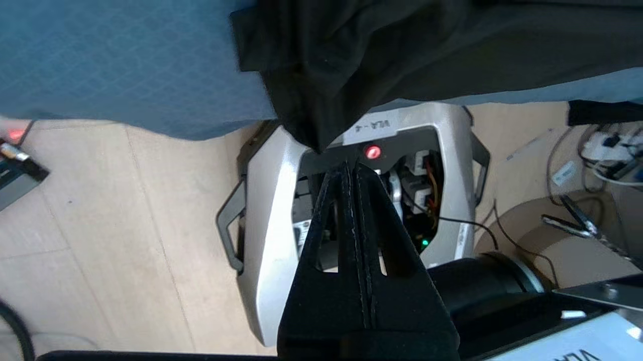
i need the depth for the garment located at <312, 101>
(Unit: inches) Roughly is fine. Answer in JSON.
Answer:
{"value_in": 7}
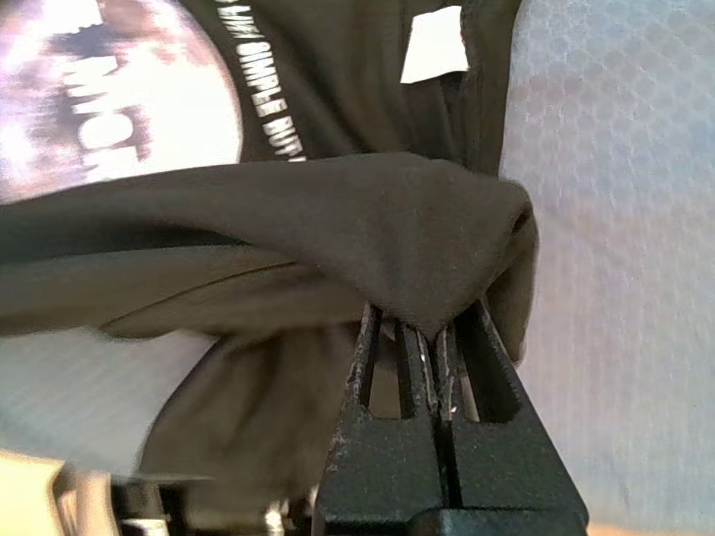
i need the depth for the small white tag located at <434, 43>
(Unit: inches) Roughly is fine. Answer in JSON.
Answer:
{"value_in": 7}
